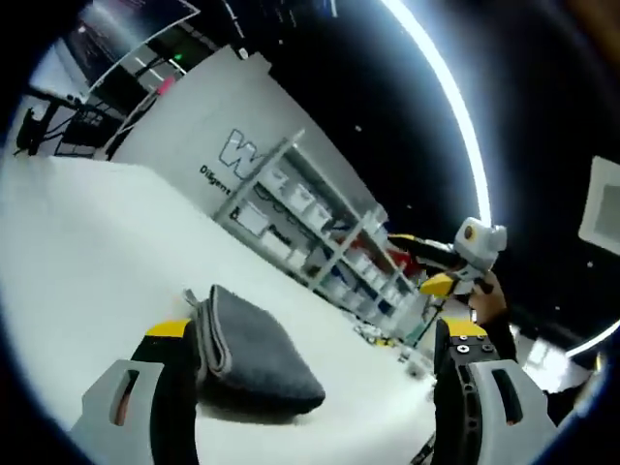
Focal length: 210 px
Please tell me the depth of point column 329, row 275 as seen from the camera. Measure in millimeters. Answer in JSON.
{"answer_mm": 3174}

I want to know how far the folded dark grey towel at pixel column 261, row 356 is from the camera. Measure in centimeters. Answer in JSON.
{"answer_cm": 20.2}

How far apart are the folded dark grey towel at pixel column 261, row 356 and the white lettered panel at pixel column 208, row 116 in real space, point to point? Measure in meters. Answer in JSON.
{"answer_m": 2.752}

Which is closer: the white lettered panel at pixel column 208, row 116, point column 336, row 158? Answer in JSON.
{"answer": "white lettered panel at pixel column 208, row 116"}

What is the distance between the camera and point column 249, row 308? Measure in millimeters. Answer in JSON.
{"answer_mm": 313}

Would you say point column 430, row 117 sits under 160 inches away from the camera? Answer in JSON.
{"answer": true}

